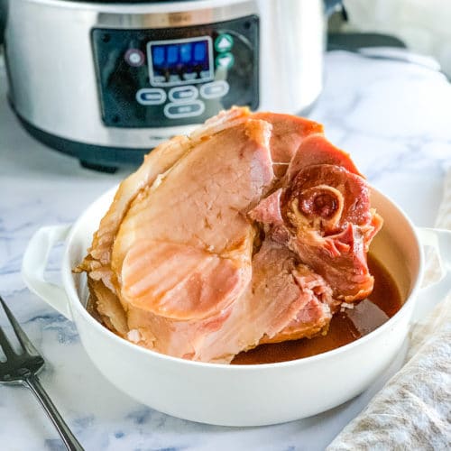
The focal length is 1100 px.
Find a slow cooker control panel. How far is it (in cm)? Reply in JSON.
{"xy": [176, 73], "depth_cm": 103.4}
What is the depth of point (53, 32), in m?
1.04
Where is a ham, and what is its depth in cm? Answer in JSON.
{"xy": [233, 240], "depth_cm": 80.7}
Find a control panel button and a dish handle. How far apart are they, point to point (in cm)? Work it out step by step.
Control panel button: pixel (184, 109), depth ≈ 106.0 cm
Dish handle: pixel (40, 266), depth ≈ 86.0 cm
Gap across the image ≈ 17.8 cm
Depth gap = 106.0 - 86.0 = 20.0 cm
Total distance = sqrt(gap across the image^2 + depth gap^2) = sqrt(17.8^2 + 20.0^2) = 26.8 cm
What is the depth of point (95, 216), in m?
0.91
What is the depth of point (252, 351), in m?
0.82
